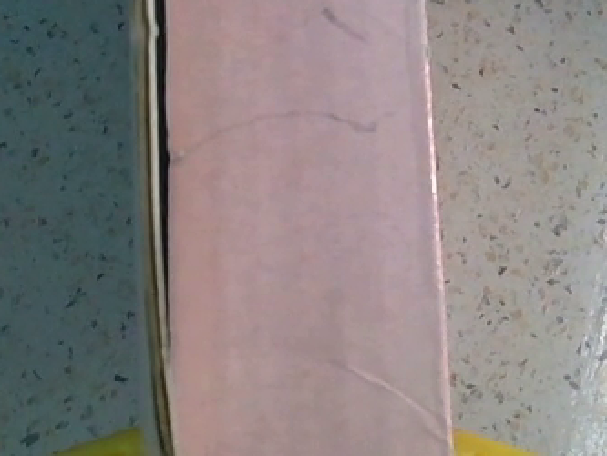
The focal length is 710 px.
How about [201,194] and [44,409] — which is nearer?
[201,194]

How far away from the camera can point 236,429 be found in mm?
66

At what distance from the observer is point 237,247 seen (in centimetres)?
6.9

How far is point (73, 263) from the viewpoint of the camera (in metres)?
0.20

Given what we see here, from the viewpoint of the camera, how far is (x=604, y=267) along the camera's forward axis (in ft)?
0.67

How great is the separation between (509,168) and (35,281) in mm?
141

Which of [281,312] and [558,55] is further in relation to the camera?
[558,55]

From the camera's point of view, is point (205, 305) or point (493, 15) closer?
point (205, 305)

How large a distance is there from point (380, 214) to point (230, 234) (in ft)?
0.05

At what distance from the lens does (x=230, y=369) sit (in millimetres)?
67

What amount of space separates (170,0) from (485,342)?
0.509 feet

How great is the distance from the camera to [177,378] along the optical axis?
0.218 ft

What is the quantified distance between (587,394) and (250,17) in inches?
6.57

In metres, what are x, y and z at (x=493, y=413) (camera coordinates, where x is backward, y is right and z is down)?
(-0.199, 0.052, 0.051)

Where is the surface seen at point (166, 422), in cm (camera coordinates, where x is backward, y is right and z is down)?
(-6.7, -1.3, 1.8)

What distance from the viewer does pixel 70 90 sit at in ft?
0.69

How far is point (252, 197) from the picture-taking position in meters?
0.07

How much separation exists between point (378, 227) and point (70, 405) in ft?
0.51

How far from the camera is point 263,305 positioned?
6.8cm

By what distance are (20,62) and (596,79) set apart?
0.572ft

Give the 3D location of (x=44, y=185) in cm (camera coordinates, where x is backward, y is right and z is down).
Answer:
(-20.7, -7.6, -1.3)
